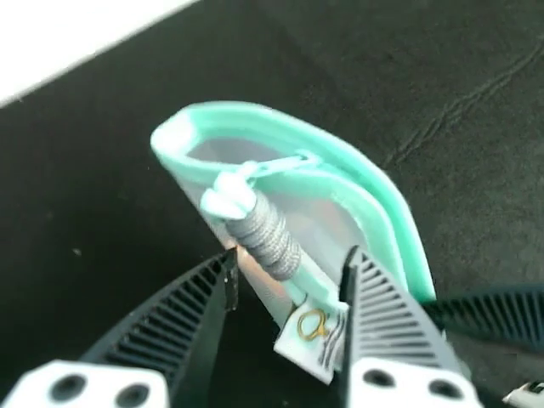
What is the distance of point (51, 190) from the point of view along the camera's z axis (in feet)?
1.166

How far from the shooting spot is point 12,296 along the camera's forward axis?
0.330 meters

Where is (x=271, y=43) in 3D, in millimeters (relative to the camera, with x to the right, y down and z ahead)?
(8, -158, 393)

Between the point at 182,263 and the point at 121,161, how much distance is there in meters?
0.113

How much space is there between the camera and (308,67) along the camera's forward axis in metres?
0.385

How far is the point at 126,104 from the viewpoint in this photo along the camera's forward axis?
0.378m

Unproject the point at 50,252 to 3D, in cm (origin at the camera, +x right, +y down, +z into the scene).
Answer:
(-18.6, 4.7, 33.9)

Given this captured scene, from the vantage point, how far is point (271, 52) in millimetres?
390

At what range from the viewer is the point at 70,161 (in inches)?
14.30

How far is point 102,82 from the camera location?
1.266 ft

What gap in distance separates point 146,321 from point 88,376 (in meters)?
0.022

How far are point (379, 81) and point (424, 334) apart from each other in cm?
33.3

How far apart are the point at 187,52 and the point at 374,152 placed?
0.211 metres

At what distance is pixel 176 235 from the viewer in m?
0.340

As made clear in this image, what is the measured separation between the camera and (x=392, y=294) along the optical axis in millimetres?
104

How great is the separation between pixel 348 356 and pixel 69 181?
13.43 inches

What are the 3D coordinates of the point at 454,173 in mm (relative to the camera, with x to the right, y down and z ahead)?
(171, -23, 349)

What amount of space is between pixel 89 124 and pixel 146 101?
5.8 cm
